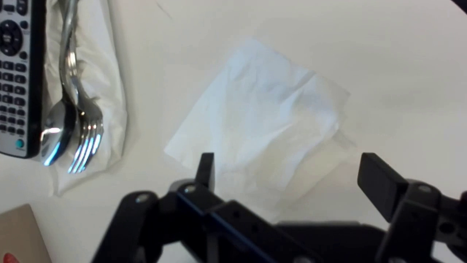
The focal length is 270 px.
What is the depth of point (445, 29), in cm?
16.7
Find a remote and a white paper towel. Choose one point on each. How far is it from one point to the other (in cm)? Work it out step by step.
Remote: pixel (16, 80), depth: about 22.7 cm
White paper towel: pixel (262, 109), depth: about 19.9 cm
Difference in the image plane: about 20.7 cm
Depth difference = 22.7 - 19.9 = 2.8 cm
Straight-line distance = sqrt(difference in the image plane^2 + depth difference^2) = sqrt(20.7^2 + 2.8^2) = 20.9 cm
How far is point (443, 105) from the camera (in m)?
0.17
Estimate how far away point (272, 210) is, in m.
0.21
